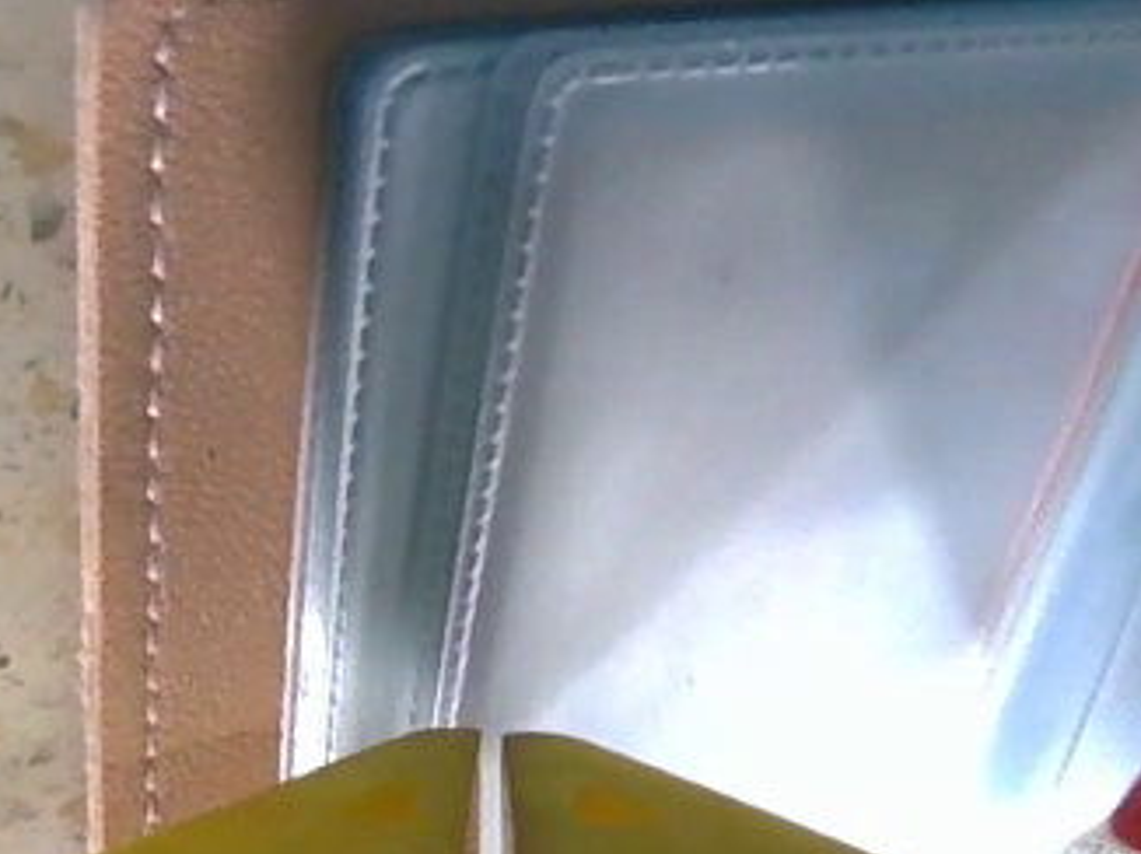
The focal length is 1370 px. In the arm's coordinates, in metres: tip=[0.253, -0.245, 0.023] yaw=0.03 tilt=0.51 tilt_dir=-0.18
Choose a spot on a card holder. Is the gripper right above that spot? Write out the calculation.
Card holder: pixel (194, 446)
Going straight down, the gripper lands at: (406, 669)
Gap right in the image ~ -0.014 m
Gap up in the image ~ 0.029 m
Image right, in the arm's axes = (cos(yaw), sin(yaw)) = (cos(0.03), sin(0.03)) = (1.000, 0.030)
Image up, in the arm's axes = (-sin(yaw), cos(yaw)) = (-0.030, 1.000)
Move = gap right * image right + gap up * image up = -0.014 * (1.000, 0.030) + 0.029 * (-0.030, 1.000) = (-0.015, 0.029) m
Target = tip + move = (0.253, -0.245) + (-0.015, 0.029) = (0.238, -0.216) m
Length of the move = sqrt((-0.015)**2 + 0.029**2) = 0.033 m
Lined up (within 0.02 m)? 0.033 >= 0.02, so no
